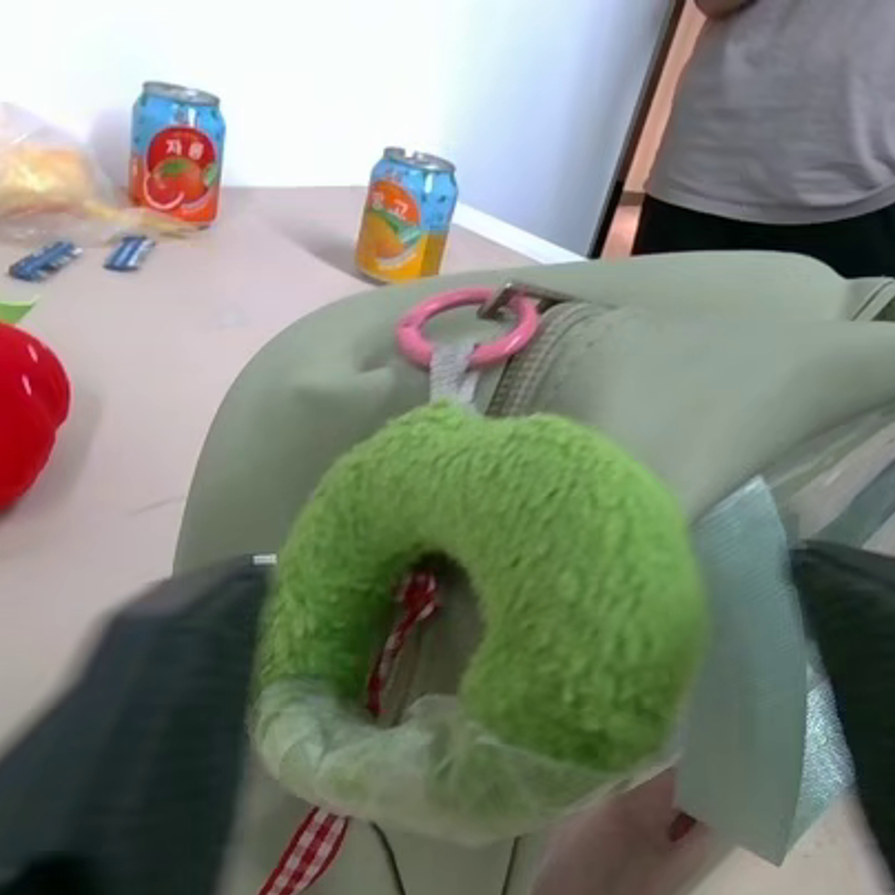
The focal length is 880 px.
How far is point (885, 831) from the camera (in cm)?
8.3
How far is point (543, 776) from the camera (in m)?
0.091
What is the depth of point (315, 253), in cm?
70.1
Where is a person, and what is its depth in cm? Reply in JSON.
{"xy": [834, 114], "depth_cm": 115.5}
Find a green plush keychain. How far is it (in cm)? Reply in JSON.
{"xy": [523, 554], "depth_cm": 9.4}
